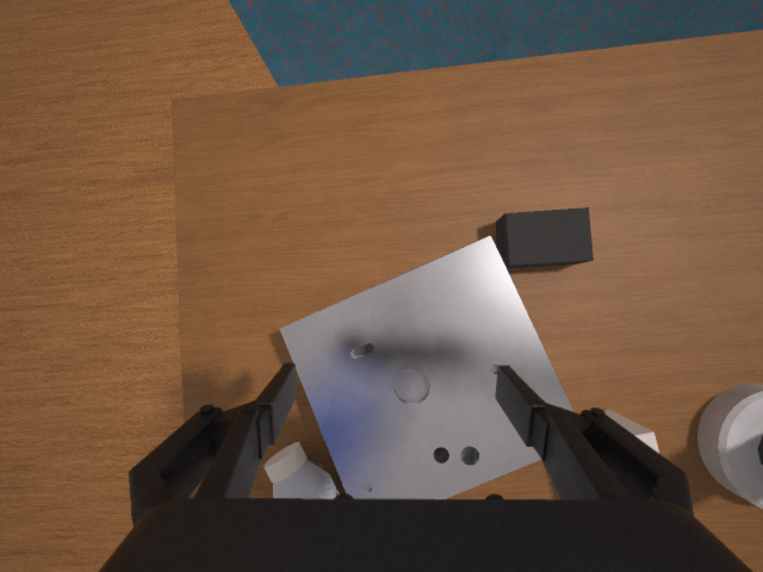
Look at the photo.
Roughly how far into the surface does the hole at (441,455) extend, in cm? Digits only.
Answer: 2.1
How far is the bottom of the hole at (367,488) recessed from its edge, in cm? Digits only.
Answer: 0.3
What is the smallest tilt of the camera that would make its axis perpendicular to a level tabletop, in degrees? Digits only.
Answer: 5
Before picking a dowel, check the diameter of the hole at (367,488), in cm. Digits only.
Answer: 0.7
